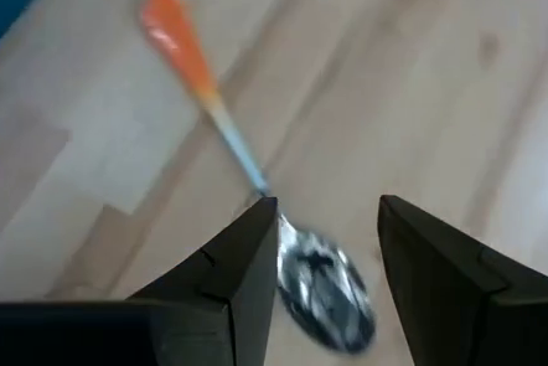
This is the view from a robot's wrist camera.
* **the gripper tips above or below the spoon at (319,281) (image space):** above
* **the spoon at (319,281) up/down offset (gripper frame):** down by 88 millimeters
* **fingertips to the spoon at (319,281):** 123 millimeters
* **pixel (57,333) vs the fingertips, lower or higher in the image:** lower
